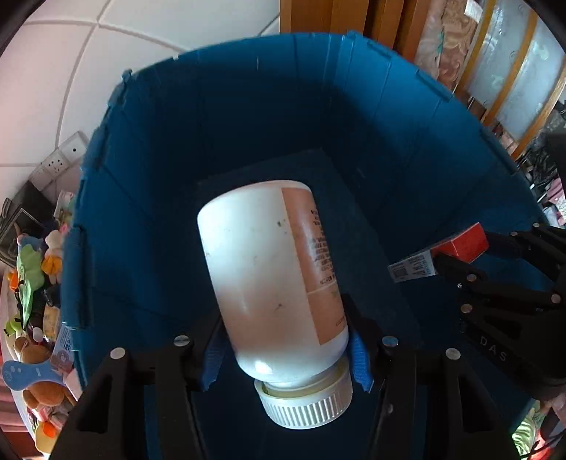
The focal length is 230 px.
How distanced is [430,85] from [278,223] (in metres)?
0.282

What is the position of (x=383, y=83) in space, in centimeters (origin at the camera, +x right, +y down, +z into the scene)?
(15.1, -22.5, 26.6)

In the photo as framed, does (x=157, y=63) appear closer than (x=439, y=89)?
No

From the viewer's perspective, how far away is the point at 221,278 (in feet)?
0.280

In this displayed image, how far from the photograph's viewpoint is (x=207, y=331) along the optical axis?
8.1cm

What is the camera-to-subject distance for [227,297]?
0.277ft

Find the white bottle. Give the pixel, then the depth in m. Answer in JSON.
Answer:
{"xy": [274, 274], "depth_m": 0.079}

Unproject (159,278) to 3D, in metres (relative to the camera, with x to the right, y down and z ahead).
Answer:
(-0.119, 0.046, 0.190)

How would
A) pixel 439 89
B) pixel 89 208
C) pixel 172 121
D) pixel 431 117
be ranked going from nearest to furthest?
1. pixel 89 208
2. pixel 439 89
3. pixel 431 117
4. pixel 172 121

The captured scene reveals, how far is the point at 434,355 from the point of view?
0.063 metres

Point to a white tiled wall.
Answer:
(64, 65)

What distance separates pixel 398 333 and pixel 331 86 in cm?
48.6

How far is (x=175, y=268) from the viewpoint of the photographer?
0.775 ft

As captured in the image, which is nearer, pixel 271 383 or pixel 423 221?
pixel 271 383

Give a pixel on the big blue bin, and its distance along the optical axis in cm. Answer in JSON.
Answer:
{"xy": [248, 112], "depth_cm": 38.1}

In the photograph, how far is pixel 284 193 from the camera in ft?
0.284

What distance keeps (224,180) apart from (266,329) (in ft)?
1.458

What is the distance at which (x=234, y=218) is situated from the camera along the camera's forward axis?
3.25 inches

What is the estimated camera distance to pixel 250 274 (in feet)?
0.261

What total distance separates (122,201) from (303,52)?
0.363 metres
